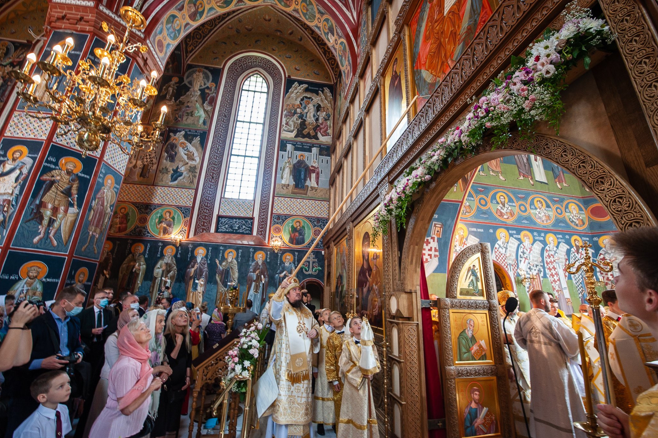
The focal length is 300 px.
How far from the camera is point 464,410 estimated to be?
13.9 ft

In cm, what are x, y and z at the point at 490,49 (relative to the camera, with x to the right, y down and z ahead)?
(149, -157, 274)

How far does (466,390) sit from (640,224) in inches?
153

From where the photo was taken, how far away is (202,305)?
30.7 feet

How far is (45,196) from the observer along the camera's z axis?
723 cm

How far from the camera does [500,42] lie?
2.59 meters

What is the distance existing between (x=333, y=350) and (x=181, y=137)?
12.0 metres

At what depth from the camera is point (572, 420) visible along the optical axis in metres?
3.33

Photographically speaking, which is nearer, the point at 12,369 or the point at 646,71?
the point at 646,71

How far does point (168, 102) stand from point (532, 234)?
1455 cm

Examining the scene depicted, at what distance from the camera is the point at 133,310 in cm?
321

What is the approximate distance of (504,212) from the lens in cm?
667

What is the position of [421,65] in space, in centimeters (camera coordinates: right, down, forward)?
(144, -238, 458)

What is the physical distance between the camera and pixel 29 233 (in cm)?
698

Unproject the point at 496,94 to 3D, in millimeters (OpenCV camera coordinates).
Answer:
(1348, -1004, 2377)

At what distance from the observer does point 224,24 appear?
1397 cm

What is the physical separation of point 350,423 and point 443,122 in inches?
148

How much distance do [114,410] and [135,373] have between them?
11.8 inches

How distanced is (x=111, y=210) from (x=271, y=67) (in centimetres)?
1004

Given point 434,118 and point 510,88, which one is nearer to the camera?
point 510,88

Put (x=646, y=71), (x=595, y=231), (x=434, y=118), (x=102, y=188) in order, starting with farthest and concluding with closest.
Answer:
(x=102, y=188), (x=595, y=231), (x=434, y=118), (x=646, y=71)

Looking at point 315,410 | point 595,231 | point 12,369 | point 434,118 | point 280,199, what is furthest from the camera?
point 280,199

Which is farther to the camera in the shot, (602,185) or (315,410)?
(315,410)
